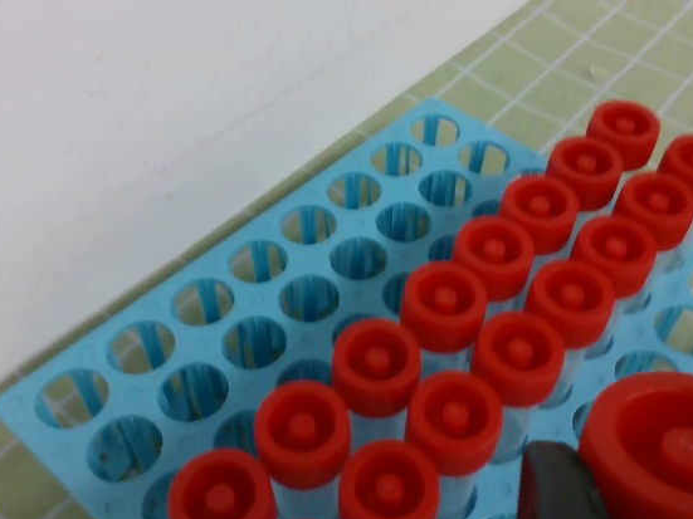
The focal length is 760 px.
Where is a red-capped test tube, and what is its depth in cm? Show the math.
Location: (454, 409)
Endpoints: (419, 447), (494, 447)
Apparent size = 494 - 419 = 75 px
True size ~ 2.2 cm
Depth = focal length * true size / apparent size = 760 * 2.2 / 75 = 22.3 cm
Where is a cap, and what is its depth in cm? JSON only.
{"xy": [221, 508], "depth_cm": 21.7}
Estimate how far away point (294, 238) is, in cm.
37.8
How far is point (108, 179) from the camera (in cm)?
34.4
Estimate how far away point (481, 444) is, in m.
0.222
